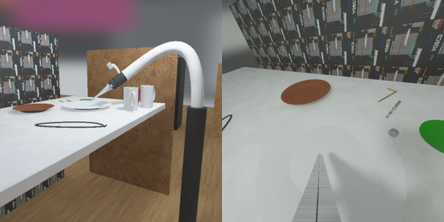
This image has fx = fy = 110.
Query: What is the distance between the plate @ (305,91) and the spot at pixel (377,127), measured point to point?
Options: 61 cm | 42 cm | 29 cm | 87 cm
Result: 29 cm
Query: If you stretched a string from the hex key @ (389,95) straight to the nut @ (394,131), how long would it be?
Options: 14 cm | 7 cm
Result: 14 cm
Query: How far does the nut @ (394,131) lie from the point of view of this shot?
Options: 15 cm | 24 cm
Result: 24 cm
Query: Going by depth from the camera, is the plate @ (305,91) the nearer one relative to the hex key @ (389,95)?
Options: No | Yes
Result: No
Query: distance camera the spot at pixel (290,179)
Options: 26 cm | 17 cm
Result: 17 cm
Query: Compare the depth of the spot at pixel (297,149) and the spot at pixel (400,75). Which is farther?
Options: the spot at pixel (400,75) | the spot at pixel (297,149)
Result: the spot at pixel (400,75)
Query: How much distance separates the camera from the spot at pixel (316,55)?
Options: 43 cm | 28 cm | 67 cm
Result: 67 cm
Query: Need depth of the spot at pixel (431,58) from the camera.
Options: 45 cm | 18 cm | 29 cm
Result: 45 cm
